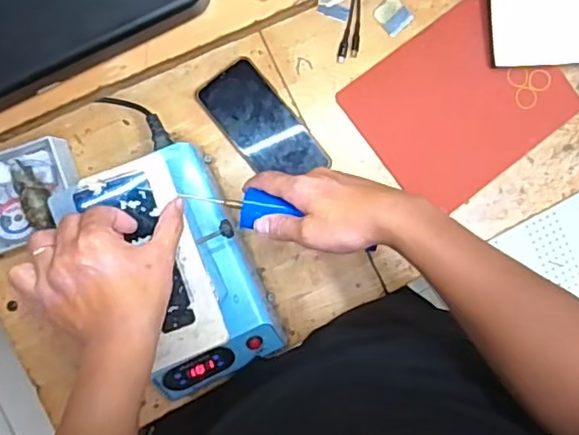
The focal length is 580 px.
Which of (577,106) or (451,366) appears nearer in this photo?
(451,366)

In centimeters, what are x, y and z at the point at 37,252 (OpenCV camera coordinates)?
(-20.1, 2.6, 51.2)

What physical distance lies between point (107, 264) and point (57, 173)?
0.773 ft

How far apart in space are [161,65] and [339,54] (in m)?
0.412

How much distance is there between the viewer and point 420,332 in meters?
0.540

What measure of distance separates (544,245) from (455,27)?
1.569 ft

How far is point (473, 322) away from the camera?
42.3 centimetres

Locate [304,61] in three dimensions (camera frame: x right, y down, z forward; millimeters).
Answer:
(18, -187, 683)

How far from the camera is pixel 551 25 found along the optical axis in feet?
2.096

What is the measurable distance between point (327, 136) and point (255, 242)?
15.1 cm

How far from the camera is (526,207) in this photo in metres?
0.678

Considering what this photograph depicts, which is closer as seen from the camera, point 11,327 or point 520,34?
point 520,34

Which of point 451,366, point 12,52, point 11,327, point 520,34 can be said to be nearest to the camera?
point 12,52

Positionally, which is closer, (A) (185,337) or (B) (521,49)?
(A) (185,337)

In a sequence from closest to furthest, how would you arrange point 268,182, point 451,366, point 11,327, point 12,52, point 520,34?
point 12,52
point 451,366
point 268,182
point 520,34
point 11,327

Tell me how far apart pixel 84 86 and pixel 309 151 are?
0.400m

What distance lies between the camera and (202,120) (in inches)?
27.20

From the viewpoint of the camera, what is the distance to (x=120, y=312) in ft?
1.573

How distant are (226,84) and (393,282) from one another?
11.98 inches

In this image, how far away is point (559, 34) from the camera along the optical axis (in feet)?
2.100

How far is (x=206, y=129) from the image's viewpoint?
0.690 metres

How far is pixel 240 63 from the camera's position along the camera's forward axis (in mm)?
674

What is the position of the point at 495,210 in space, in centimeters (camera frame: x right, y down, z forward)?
(25.3, -0.8, 68.4)
